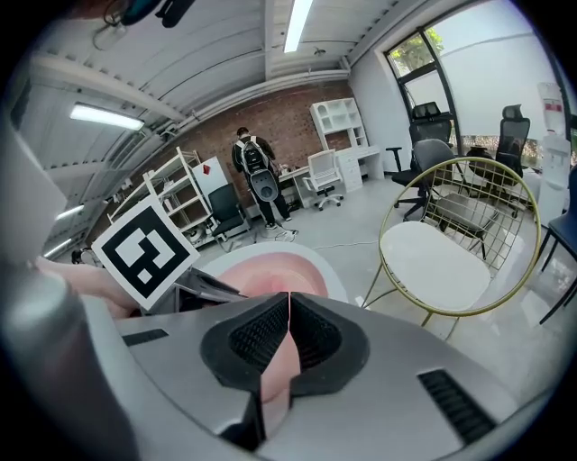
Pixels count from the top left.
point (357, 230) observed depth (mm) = 1360
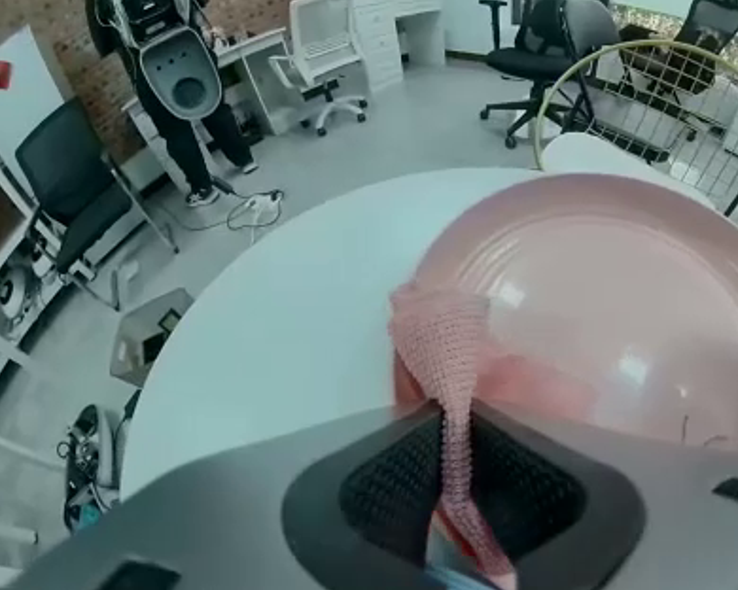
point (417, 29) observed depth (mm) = 2092
